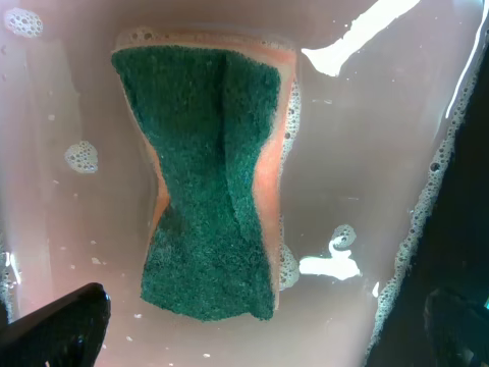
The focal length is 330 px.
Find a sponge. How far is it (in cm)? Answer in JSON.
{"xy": [207, 81], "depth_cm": 8.8}
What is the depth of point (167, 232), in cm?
10.7
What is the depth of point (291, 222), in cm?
13.4
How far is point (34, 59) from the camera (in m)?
0.11
